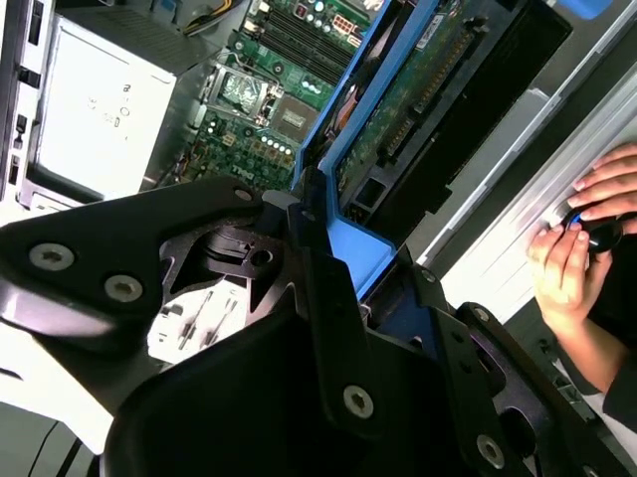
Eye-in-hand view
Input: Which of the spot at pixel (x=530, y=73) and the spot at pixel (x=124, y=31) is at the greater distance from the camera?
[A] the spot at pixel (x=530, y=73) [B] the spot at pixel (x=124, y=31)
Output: B
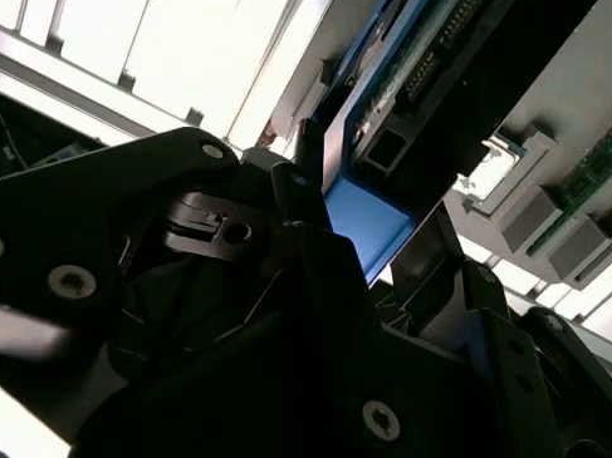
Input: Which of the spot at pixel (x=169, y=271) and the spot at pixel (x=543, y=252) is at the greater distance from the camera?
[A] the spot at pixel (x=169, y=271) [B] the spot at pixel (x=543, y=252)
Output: B
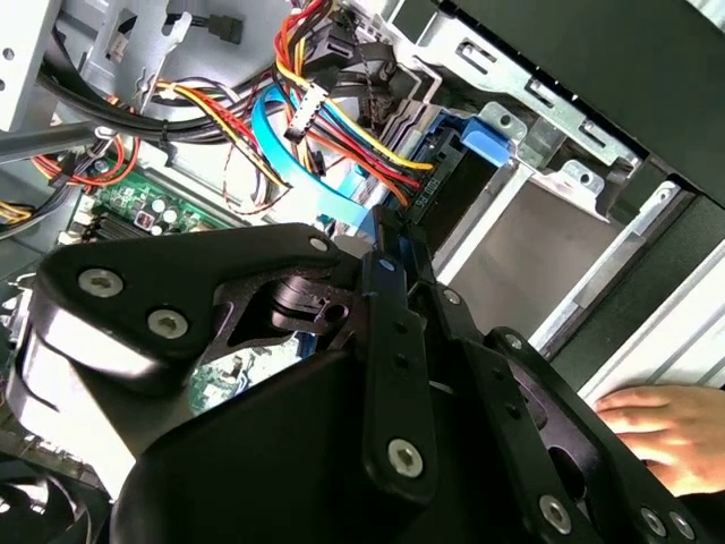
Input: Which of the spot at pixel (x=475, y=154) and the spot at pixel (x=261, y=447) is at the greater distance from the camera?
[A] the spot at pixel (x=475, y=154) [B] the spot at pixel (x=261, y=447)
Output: A
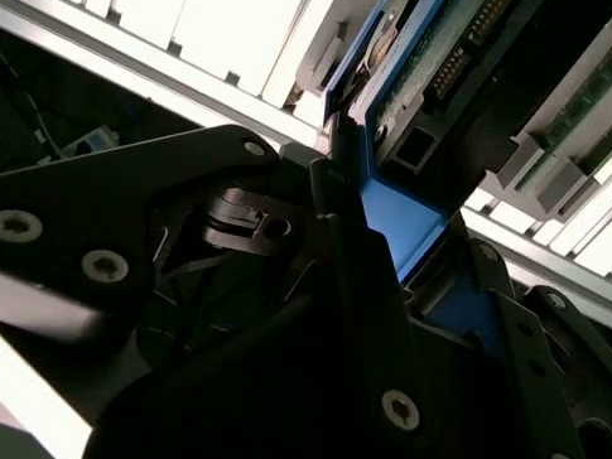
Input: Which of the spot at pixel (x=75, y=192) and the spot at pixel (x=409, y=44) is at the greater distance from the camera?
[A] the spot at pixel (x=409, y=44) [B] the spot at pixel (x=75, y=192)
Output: A
